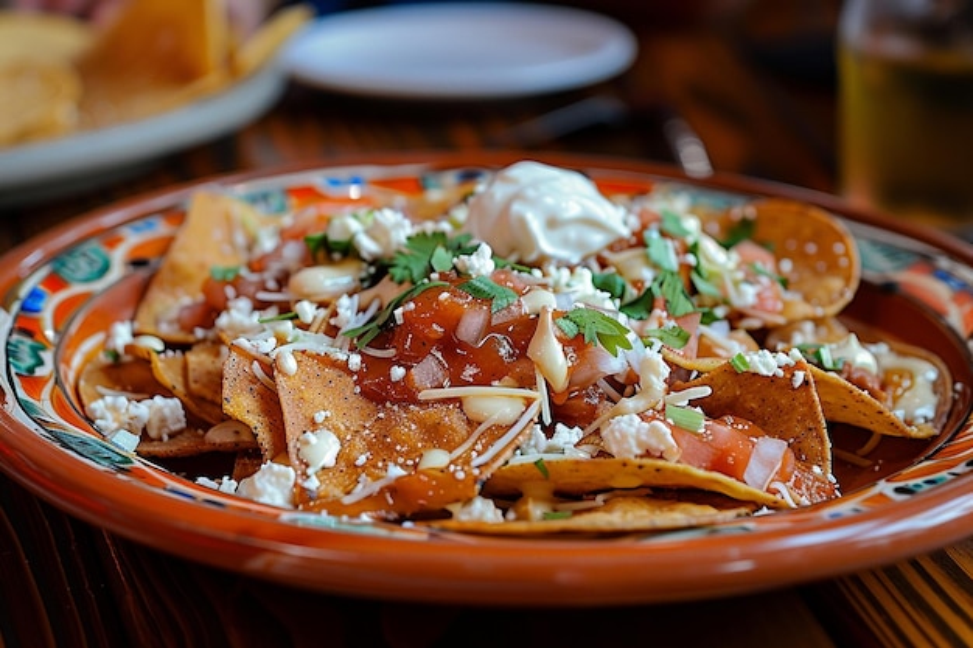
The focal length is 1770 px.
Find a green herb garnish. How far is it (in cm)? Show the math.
Pixel: (428, 255)
Edge pixels: (389, 271), (470, 236)
Span in the image = √((470 - 389)² + (271 - 236)²) = 88 px
Physical span ≈ 2.5 cm
Depth = focal length × physical span / span in the image = 1770 × 2.5 / 88 = 50.3 cm
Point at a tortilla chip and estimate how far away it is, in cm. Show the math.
Pixel: (611, 518)
Edge pixels: (425, 524), (751, 508)
Span in the image = √((751 - 425)² + (524 - 508)²) = 326 px
Physical span ≈ 7.9 cm
Depth = focal length × physical span / span in the image = 1770 × 7.9 / 326 = 42.9 cm
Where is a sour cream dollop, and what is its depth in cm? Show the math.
Pixel: (544, 215)
Edge pixels: (470, 207), (627, 224)
Span in the image = √((627 - 470)² + (224 - 207)²) = 158 px
Physical span ≈ 4.7 cm
Depth = focal length × physical span / span in the image = 1770 × 4.7 / 158 = 52.7 cm
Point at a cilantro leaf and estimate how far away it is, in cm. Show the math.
Pixel: (387, 314)
Edge pixels: (353, 339), (445, 282)
Span in the image = √((445 - 353)² + (339 - 282)²) = 108 px
Physical span ≈ 3.0 cm
Depth = focal length × physical span / span in the image = 1770 × 3.0 / 108 = 49.2 cm
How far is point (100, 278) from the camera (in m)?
0.565
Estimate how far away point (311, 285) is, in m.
0.520
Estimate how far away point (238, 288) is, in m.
0.541
